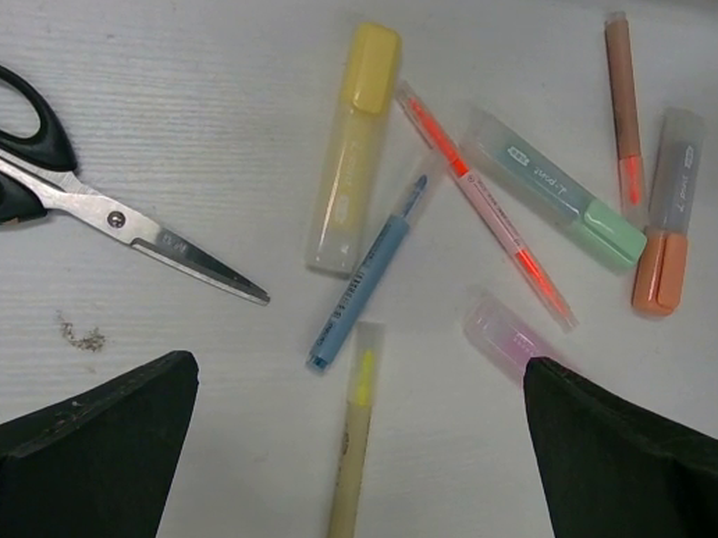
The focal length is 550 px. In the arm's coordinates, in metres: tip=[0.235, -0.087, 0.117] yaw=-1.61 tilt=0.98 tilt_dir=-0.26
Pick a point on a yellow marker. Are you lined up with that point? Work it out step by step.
Yellow marker: at (369, 332)
Going straight down, the gripper lands at: (293, 352)
Error right in the image ≈ 0.037 m
Error up in the image ≈ 0.008 m
Image right, in the arm's axes = (cos(yaw), sin(yaw)) = (cos(-1.61), sin(-1.61)) = (-0.039, -0.999)
Image up, in the arm's axes = (-sin(yaw), cos(yaw)) = (0.999, -0.039)
Move = error right * image right + error up * image up = 0.037 * (-0.039, -0.999) + 0.008 * (0.999, -0.039) = (0.007, -0.037) m
Target = tip + move = (0.235, -0.087) + (0.007, -0.037) = (0.242, -0.124) m
Distance to move = sqrt(0.007^2 + (-0.037)^2) = 0.038 m
Lined up (within 0.02 m)? 0.038 >= 0.02, so no
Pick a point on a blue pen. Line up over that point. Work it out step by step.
Blue pen: at (408, 207)
Going straight down, the gripper lands at: (293, 352)
Error right in the image ≈ 0.054 m
Error up in the image ≈ 0.069 m
Image right, in the arm's axes = (cos(yaw), sin(yaw)) = (cos(-1.61), sin(-1.61)) = (-0.039, -0.999)
Image up, in the arm's axes = (-sin(yaw), cos(yaw)) = (0.999, -0.039)
Move = error right * image right + error up * image up = 0.054 * (-0.039, -0.999) + 0.069 * (0.999, -0.039) = (0.067, -0.057) m
Target = tip + move = (0.235, -0.087) + (0.067, -0.057) = (0.302, -0.144) m
Distance to move = sqrt(0.067^2 + (-0.057)^2) = 0.088 m
Already lined up (within 0.02 m)? 0.088 >= 0.02, so no
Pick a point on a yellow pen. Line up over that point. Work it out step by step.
Yellow pen: at (372, 68)
Going straight down, the gripper lands at: (293, 352)
Error right in the image ≈ 0.030 m
Error up in the image ≈ 0.128 m
Image right, in the arm's axes = (cos(yaw), sin(yaw)) = (cos(-1.61), sin(-1.61)) = (-0.039, -0.999)
Image up, in the arm's axes = (-sin(yaw), cos(yaw)) = (0.999, -0.039)
Move = error right * image right + error up * image up = 0.030 * (-0.039, -0.999) + 0.128 * (0.999, -0.039) = (0.127, -0.035) m
Target = tip + move = (0.235, -0.087) + (0.127, -0.035) = (0.362, -0.122) m
Distance to move = sqrt(0.127^2 + (-0.035)^2) = 0.132 m
Already lined up (within 0.02 m)? 0.132 >= 0.02, so no
